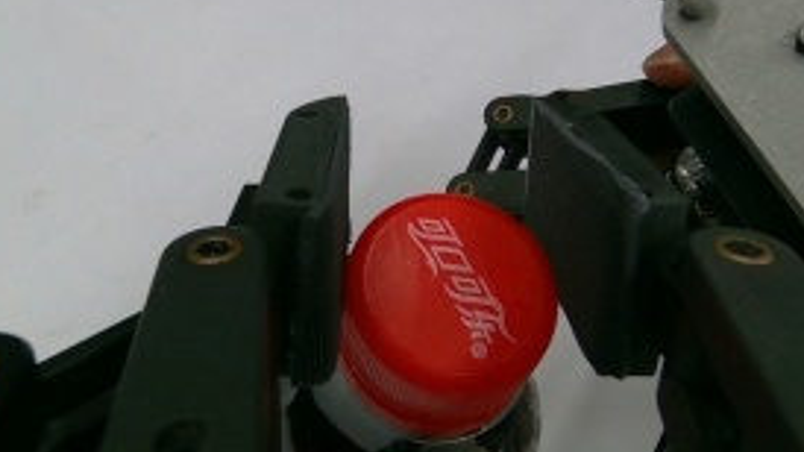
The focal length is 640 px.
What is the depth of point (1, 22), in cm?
33.9
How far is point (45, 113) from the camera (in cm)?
31.2
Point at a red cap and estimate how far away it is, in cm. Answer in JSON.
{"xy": [450, 286], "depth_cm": 8.9}
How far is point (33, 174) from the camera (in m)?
0.292
